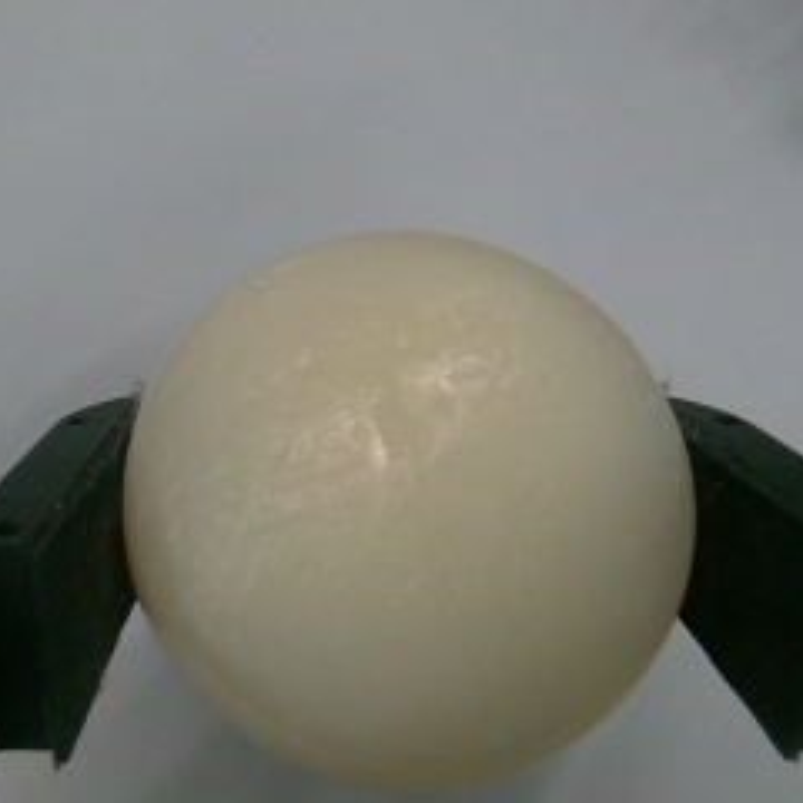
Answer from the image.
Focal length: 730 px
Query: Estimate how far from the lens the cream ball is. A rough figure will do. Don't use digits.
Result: seven centimetres
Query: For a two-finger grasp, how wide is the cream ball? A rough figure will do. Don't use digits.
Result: six centimetres
